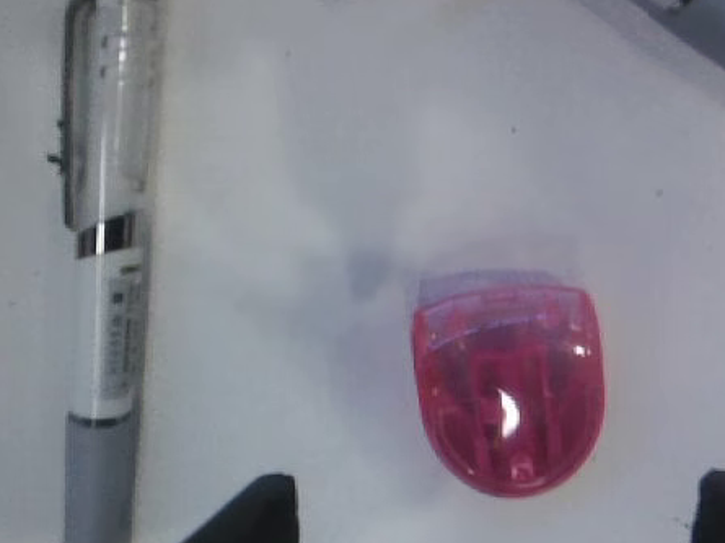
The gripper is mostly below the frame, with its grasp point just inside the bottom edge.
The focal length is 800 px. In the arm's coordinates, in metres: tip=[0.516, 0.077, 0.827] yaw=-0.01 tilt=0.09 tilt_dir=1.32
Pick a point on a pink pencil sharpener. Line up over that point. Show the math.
Pink pencil sharpener: at (509, 382)
Spot straight below the gripper: (490, 432)
Error right in the picture ≈ 0.004 m
Error up in the picture ≈ 0.010 m
Picture right, in the arm's axes = (cos(yaw), sin(yaw)) = (cos(-0.01), sin(-0.01)) = (1.000, -0.010)
Picture up, in the arm's axes = (-sin(yaw), cos(yaw)) = (0.010, 1.000)
Move = error right * picture right + error up * picture up = 0.004 * (1.000, -0.010) + 0.010 * (0.010, 1.000) = (0.004, 0.010) m
Goal = tip + move = (0.516, 0.077) + (0.004, 0.010) = (0.520, 0.087) m
Distance to move = sqrt(0.004^2 + 0.010^2) = 0.011 m
Already lined up (within 0.02 m)? 0.011 < 0.02, so yes
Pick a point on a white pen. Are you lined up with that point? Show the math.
White pen: at (108, 281)
Spot straight below the gripper: (490, 432)
Error right in the picture ≈ -0.072 m
Error up in the picture ≈ 0.028 m
Picture right, in the arm's axes = (cos(yaw), sin(yaw)) = (cos(-0.01), sin(-0.01)) = (1.000, -0.010)
Picture up, in the arm's axes = (-sin(yaw), cos(yaw)) = (0.010, 1.000)
Move = error right * picture right + error up * picture up = -0.072 * (1.000, -0.010) + 0.028 * (0.010, 1.000) = (-0.072, 0.029) m
Goal = tip + move = (0.516, 0.077) + (-0.072, 0.029) = (0.444, 0.106) m
Distance to move = sqrt((-0.072)^2 + 0.029^2) = 0.078 m
Lined up (within 0.02 m)? 0.078 >= 0.02, so no
